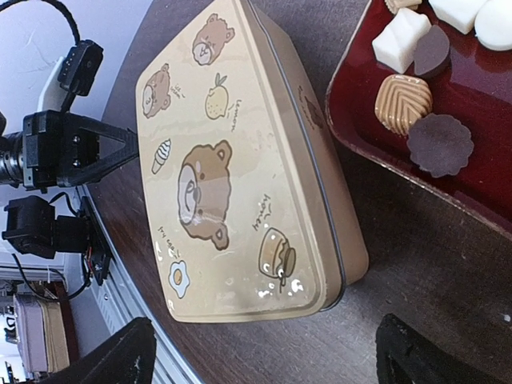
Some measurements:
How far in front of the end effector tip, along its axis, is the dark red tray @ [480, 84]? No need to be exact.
about 5 centimeters
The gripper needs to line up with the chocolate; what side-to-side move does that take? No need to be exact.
right by 7 centimeters
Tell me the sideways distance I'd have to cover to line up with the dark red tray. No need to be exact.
right by 11 centimeters
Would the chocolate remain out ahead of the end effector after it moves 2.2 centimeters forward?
yes
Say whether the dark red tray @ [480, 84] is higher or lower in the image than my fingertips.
higher
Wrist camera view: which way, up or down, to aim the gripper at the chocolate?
up
